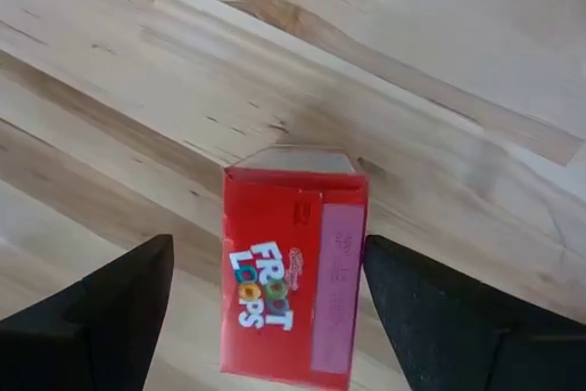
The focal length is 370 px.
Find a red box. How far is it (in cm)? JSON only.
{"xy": [295, 218], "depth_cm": 10.5}
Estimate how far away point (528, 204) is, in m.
0.20
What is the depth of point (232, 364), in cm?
11.5
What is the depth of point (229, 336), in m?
0.11
